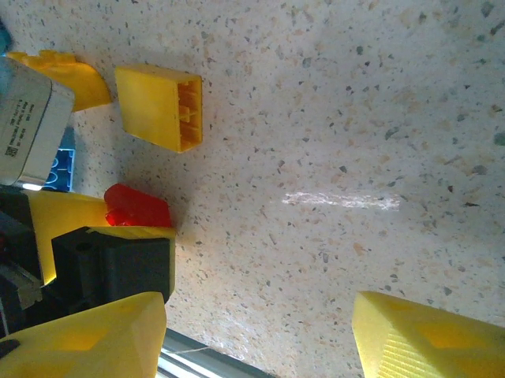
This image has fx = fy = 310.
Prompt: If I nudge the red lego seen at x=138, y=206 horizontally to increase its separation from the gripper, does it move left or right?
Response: Left

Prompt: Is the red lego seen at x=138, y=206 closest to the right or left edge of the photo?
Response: Left

